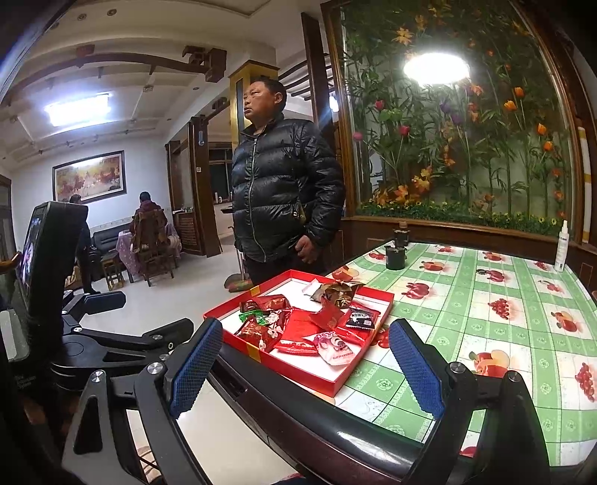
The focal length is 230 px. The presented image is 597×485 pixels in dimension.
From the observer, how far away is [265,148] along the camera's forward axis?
0.822 metres

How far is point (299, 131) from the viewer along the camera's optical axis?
2.601 ft

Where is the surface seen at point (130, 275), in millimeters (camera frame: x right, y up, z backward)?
(-2662, -283, -2777)

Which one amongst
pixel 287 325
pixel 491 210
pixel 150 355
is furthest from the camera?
pixel 491 210

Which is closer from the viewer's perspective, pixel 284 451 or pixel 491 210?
pixel 284 451

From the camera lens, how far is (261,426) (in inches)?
8.65

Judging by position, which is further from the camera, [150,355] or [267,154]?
[267,154]

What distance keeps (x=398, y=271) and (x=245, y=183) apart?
0.659 metres

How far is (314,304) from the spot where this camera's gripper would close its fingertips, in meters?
0.330

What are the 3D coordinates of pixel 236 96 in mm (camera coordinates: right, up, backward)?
(-794, 1871, -2122)

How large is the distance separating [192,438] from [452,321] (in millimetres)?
1158

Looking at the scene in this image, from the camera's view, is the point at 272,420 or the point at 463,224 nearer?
the point at 272,420

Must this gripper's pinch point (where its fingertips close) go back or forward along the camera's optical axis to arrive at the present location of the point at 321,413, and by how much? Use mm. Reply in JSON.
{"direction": "forward", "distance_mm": 83}

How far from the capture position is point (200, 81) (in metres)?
2.463

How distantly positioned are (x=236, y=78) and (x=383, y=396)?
3.075 m

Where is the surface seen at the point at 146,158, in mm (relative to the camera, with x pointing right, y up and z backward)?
(-3467, 2166, -3831)

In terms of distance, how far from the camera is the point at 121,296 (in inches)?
7.35

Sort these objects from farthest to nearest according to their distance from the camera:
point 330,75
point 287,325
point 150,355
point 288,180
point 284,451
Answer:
point 330,75
point 288,180
point 287,325
point 284,451
point 150,355

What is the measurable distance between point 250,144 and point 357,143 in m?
1.069

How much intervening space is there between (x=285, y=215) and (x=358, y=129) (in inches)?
48.67

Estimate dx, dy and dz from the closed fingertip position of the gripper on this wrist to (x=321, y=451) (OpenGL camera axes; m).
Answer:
(0.017, -0.164, -0.043)

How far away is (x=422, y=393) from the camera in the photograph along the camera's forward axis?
7.2 cm

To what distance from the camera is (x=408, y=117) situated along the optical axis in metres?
1.277

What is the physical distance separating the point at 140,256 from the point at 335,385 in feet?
10.533

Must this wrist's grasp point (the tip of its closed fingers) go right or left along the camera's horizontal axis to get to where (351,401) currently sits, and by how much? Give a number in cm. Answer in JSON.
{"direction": "right", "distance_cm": 5.5}

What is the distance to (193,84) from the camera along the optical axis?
8.214 feet

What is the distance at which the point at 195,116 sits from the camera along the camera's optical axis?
121.59 inches
